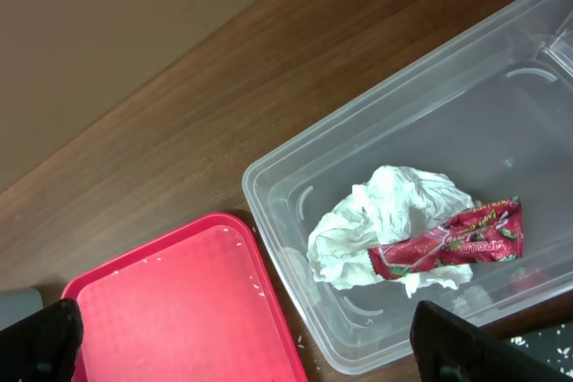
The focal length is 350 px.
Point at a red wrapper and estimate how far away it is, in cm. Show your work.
Pixel: (479, 238)
Edges: (372, 265), (521, 226)
Span in pixels = √((521 − 372)² + (265 − 226)²) = 154 px
True span ≈ 13.3 cm
Depth = focal length × true span ÷ span in pixels = 350 × 13.3 ÷ 154 = 30.2 cm
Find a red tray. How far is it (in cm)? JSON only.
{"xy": [184, 319], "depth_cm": 41.2}
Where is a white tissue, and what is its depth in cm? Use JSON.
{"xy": [409, 200], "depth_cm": 31.8}
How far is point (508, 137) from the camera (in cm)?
32.6
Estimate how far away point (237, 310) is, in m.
0.391
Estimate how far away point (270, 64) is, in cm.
43.8
